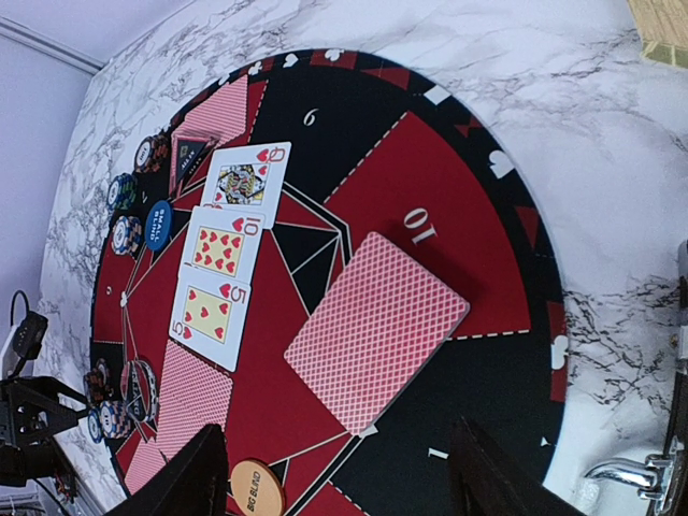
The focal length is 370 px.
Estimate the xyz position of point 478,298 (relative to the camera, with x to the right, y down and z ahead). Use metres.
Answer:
(0.069, 0.020, 0.169)

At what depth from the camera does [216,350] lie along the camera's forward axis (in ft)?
0.84

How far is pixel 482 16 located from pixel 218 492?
0.27m

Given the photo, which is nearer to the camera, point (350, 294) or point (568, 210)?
point (568, 210)

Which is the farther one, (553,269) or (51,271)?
(51,271)

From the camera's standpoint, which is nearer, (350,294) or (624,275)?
(624,275)

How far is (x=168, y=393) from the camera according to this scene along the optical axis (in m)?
0.28

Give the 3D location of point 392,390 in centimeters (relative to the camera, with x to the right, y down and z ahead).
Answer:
(2.8, 6.5, 17.0)

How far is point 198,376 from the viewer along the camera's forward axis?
264 mm

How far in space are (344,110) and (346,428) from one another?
19.2cm

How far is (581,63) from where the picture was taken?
154 mm

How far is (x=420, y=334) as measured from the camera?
16.7 centimetres

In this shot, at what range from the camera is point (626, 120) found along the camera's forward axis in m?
0.14

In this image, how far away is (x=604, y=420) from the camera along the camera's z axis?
127 mm

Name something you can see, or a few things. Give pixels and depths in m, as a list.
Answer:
- face-down card (377, 327): 0.180 m
- orange BIG BLIND button (256, 489): 0.214 m

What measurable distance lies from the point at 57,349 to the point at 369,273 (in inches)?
22.35

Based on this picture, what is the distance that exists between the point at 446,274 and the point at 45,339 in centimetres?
69.1

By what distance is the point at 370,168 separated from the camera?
0.21m
